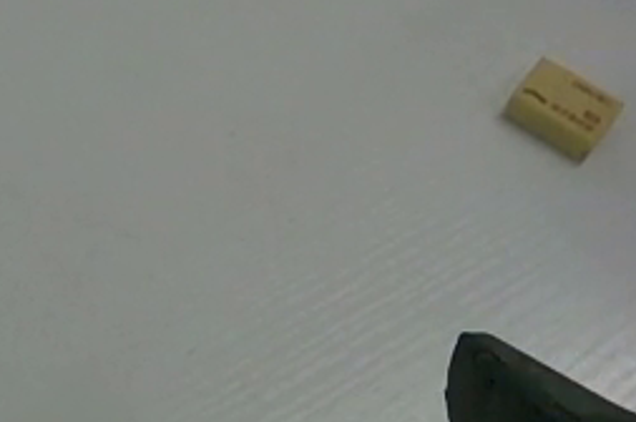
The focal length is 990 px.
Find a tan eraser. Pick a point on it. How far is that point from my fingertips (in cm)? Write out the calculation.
Where the fingertips would meet: pixel (151, 352), depth ≈ 14.9 cm
Tan eraser: pixel (554, 104), depth ≈ 32.7 cm
Ahead = object depth − fingertip depth = 32.7 − 14.9 = 17.8 cm
Right of the fingertips ≈ 12.7 cm
Down from the fingertips ≈ -6.3 cm
Total distance = √(ahead² + right² + down²) = √(17.8² + 12.7² + (-6.3)²) = 22.8 cm
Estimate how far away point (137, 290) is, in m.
0.31
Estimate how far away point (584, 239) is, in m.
0.32
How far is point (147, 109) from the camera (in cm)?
34.2
